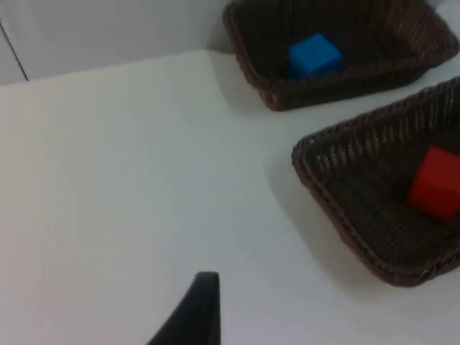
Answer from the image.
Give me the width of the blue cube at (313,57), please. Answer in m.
0.065 m.
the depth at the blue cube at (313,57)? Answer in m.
0.575 m.
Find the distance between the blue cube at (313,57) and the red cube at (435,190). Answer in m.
0.229 m.
